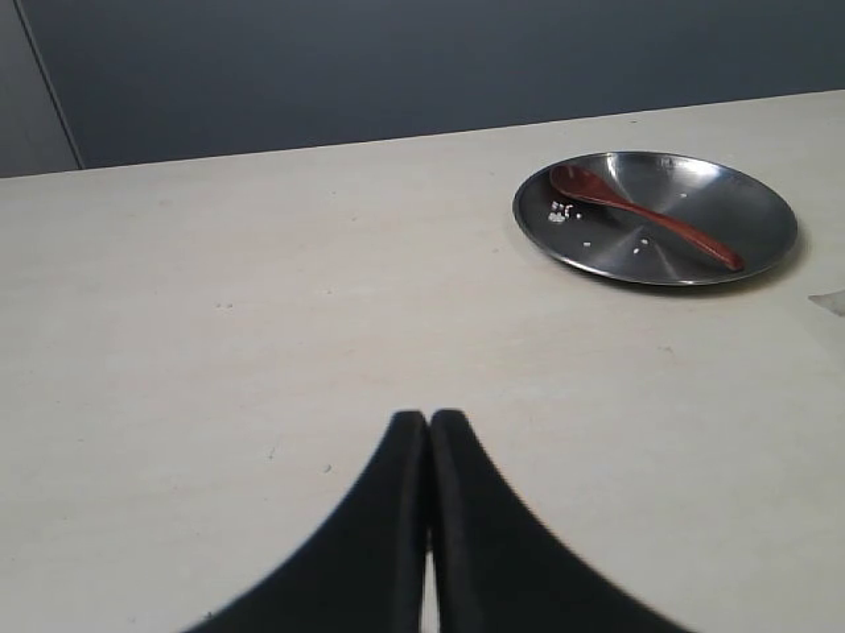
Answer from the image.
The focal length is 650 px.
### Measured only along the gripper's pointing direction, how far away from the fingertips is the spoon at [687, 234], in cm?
33.9 cm

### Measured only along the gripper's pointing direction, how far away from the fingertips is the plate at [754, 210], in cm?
37.1 cm

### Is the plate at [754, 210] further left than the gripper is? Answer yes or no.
no

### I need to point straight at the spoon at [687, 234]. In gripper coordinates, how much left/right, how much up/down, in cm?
18.4 cm to the right, 5.3 cm down

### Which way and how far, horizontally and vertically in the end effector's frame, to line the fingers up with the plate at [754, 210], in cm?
24.5 cm to the right, 4.4 cm down

